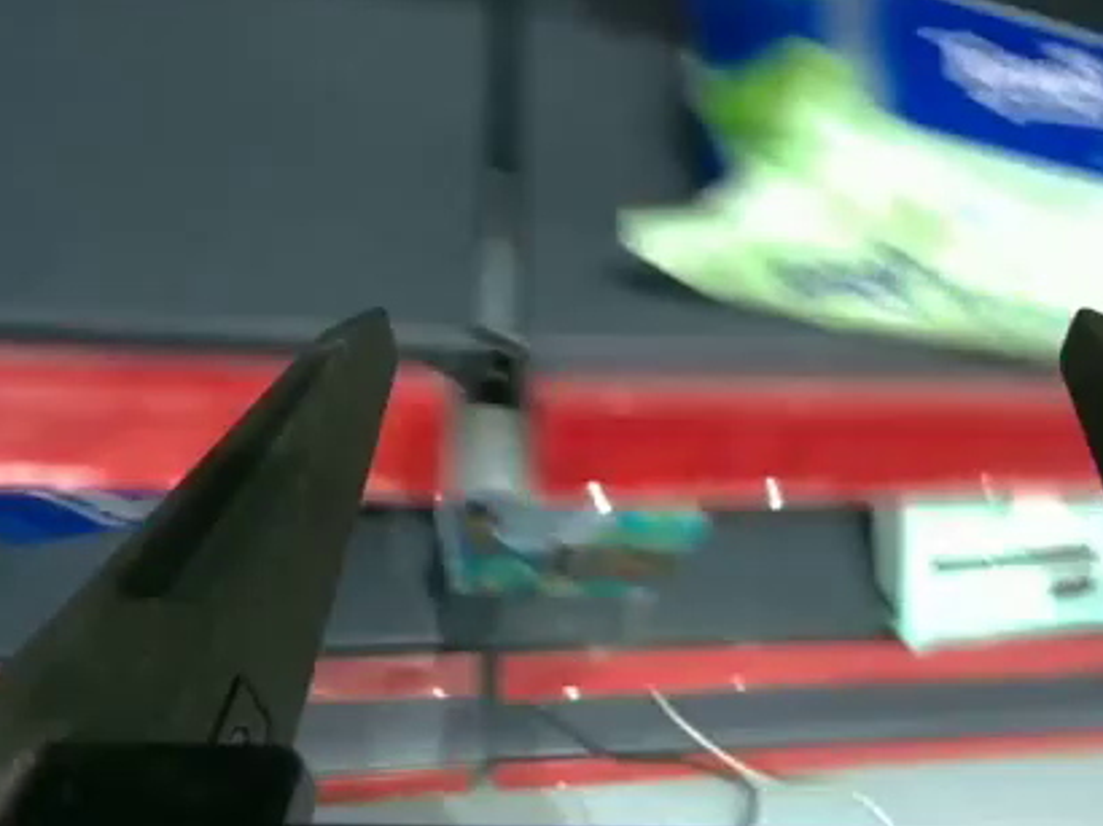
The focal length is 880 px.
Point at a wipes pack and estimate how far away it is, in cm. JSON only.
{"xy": [996, 170], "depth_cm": 22.8}
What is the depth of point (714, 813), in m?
1.015
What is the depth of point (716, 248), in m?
0.230
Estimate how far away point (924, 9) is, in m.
0.250
